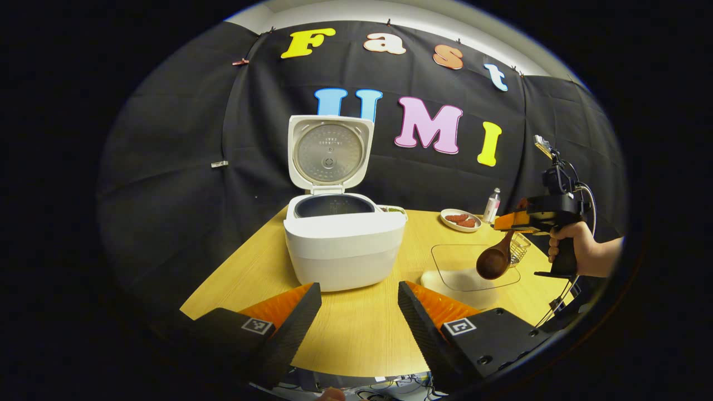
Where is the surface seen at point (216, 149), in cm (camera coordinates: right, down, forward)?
(-72.9, -33.0, 66.2)

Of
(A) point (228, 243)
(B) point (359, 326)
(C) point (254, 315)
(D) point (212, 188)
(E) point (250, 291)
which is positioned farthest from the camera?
(A) point (228, 243)

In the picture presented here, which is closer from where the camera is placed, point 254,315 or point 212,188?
point 254,315

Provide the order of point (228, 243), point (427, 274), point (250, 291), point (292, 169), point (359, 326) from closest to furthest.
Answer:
point (359, 326), point (250, 291), point (427, 274), point (292, 169), point (228, 243)

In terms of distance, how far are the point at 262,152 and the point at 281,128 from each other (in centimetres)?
17.2

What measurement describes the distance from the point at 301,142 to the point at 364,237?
346mm

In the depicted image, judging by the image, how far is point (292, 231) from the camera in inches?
10.76

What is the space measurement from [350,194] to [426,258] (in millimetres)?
329

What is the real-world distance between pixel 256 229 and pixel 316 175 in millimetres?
676

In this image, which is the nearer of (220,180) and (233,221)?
(220,180)

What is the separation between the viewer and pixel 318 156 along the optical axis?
49.3 cm

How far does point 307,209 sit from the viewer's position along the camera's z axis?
494 mm

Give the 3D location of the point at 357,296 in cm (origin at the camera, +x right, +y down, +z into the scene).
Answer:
(0.0, 23.0, 34.9)

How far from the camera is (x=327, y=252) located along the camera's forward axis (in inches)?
11.42

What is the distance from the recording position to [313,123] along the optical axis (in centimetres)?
42.1

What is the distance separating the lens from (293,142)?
1.454 ft

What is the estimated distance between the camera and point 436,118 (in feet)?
2.42

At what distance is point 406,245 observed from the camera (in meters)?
0.56

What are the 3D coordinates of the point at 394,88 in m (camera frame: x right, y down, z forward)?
(0.180, -0.662, 0.691)

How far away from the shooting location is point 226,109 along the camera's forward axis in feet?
2.04

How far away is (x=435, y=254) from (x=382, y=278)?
0.24m

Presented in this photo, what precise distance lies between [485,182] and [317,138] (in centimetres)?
95.6

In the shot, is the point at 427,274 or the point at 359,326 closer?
the point at 359,326
